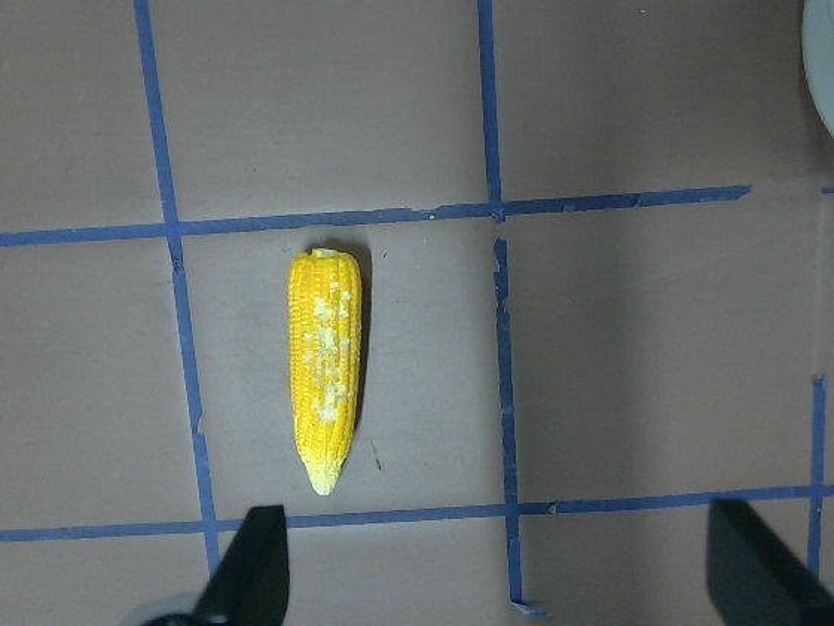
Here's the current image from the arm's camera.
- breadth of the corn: 4.7 cm
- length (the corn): 18.2 cm
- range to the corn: 46.9 cm
